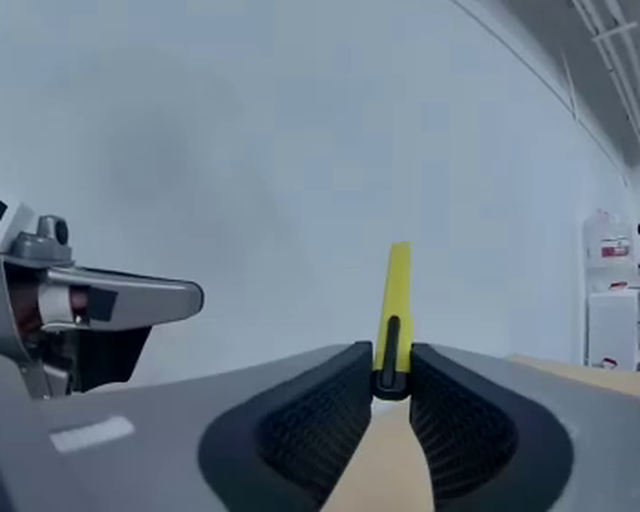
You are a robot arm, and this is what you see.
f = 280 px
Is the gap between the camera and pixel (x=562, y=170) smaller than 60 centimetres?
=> Nope.
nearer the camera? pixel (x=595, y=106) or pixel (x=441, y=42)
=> It looks like pixel (x=441, y=42) is nearer.
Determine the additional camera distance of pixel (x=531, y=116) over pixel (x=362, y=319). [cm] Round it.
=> Pixel (x=531, y=116) is 36 centimetres farther back.
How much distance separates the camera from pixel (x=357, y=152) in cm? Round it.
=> Close to 57 centimetres.
